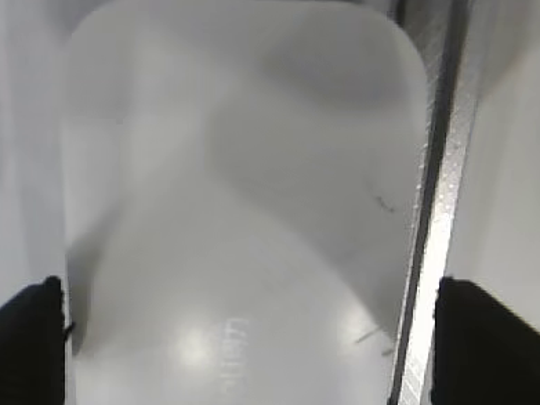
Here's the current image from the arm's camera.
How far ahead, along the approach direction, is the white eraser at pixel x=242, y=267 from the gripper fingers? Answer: The white eraser at pixel x=242, y=267 is 0.6 centimetres ahead.
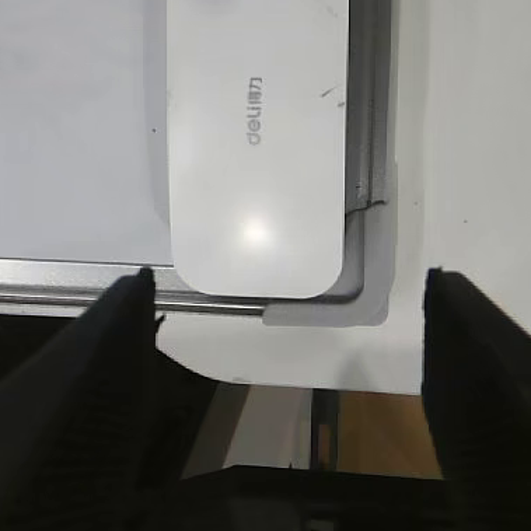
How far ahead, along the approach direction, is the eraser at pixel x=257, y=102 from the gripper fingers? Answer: The eraser at pixel x=257, y=102 is 12.1 centimetres ahead.
